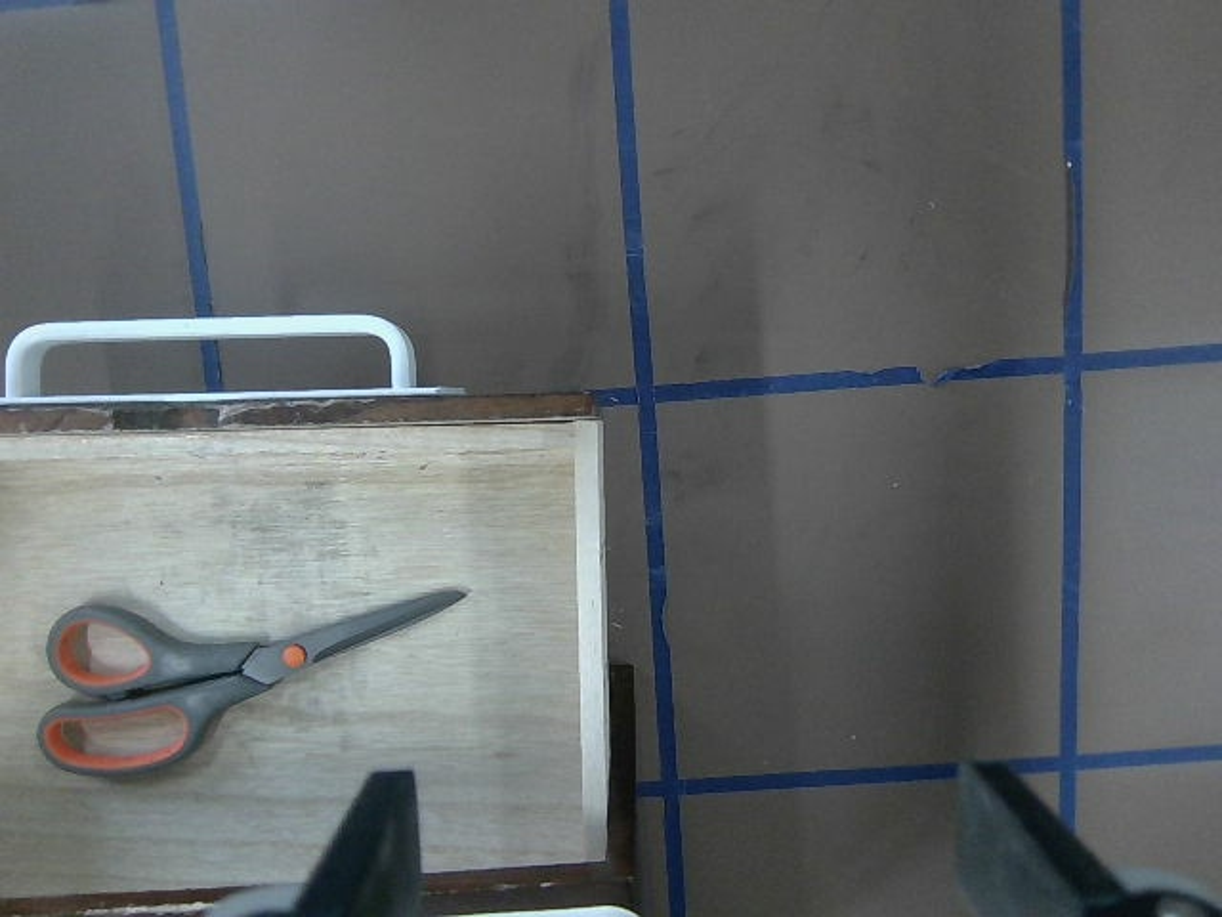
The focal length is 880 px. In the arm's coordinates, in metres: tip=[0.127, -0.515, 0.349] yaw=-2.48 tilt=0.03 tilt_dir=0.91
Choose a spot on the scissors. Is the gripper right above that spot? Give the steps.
Scissors: at (163, 688)
Where the gripper would land: (657, 496)
Offset right in the picture ≈ -0.223 m
Offset up in the picture ≈ -0.063 m
Picture right, in the arm's axes = (cos(yaw), sin(yaw)) = (cos(-2.48), sin(-2.48)) = (-0.789, -0.614)
Picture up, in the arm's axes = (-sin(yaw), cos(yaw)) = (0.614, -0.789)
Move = offset right · picture right + offset up · picture up = -0.223 · (-0.789, -0.614) + (-0.063) · (0.614, -0.789) = (0.137, 0.187) m
Goal = tip + move = (0.127, -0.515) + (0.137, 0.187) = (0.264, -0.328) m
Length of the move = √(0.137² + 0.187²) = 0.232 m
Lined up (within 0.02 m)? 0.232 ≥ 0.02, so no
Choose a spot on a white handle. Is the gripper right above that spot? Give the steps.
White handle: at (23, 363)
Where the gripper would land: (657, 496)
Offset right in the picture ≈ -0.260 m
Offset up in the picture ≈ 0.082 m
Picture right, in the arm's axes = (cos(yaw), sin(yaw)) = (cos(-2.48), sin(-2.48)) = (-0.789, -0.614)
Picture up, in the arm's axes = (-sin(yaw), cos(yaw)) = (0.614, -0.789)
Move = offset right · picture right + offset up · picture up = -0.260 · (-0.789, -0.614) + 0.082 · (0.614, -0.789) = (0.255, 0.095) m
Goal = tip + move = (0.127, -0.515) + (0.255, 0.095) = (0.382, -0.420) m
Length of the move = √(0.255² + 0.095²) = 0.272 m
Lined up (within 0.02 m)? 0.272 ≥ 0.02, so no
